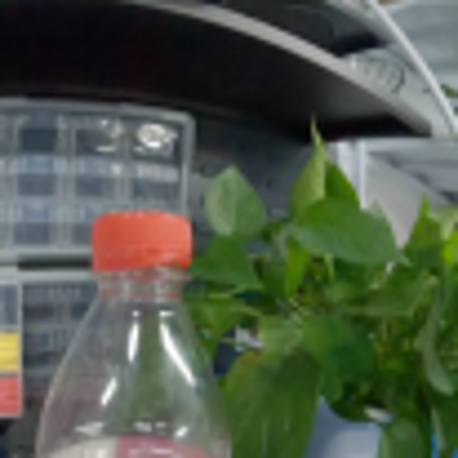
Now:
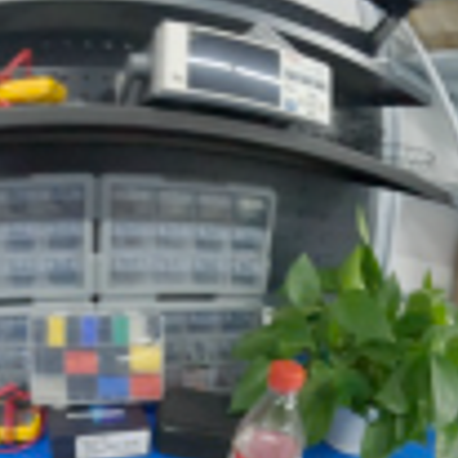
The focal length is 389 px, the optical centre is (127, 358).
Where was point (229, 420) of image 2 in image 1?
hidden
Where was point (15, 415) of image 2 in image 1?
out of view
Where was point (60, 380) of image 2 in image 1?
out of view
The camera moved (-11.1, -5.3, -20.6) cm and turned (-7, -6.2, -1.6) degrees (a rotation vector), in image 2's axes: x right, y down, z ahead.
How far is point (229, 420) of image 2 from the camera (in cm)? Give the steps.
Same point in image 1: hidden, so can't triangulate
Depth ≈ 52.6 cm
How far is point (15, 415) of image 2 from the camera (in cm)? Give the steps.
Same point in image 1: out of view, so can't triangulate
Depth ≈ 55.0 cm
